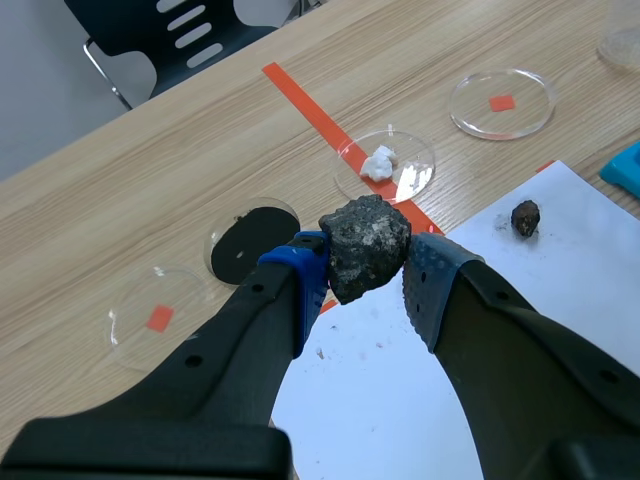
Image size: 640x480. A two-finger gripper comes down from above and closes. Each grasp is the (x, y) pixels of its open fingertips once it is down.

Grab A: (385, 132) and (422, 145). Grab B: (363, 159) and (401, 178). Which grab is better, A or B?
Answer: B

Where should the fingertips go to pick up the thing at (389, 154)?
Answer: [[354, 197], [404, 139]]

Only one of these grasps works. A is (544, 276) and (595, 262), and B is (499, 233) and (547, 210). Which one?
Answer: B

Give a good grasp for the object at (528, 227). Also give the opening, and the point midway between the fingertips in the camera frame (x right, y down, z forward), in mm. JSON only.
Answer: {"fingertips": [[498, 230], [549, 216]], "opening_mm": 39, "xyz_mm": [154, -18, 300]}

